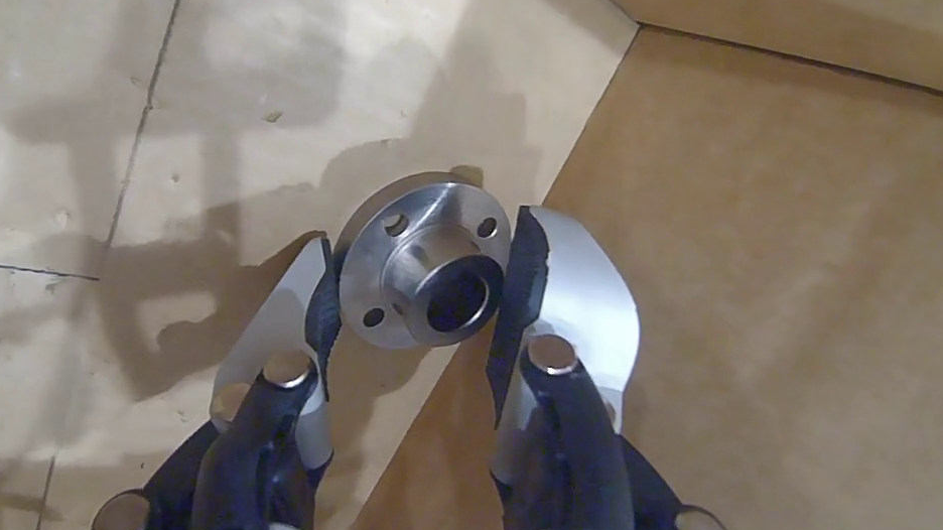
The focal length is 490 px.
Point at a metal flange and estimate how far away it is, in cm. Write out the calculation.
Pixel: (399, 241)
Edge pixels: (425, 174), (425, 347)
Size in pixels = 347 - 174 = 173 px
Actual size: about 4.4 cm
Distance from the camera = focal length * actual size / size in pixels = 490 * 4.4 / 173 = 12.5 cm
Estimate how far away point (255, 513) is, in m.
0.064
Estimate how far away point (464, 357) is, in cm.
17.4
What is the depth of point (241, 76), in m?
0.100
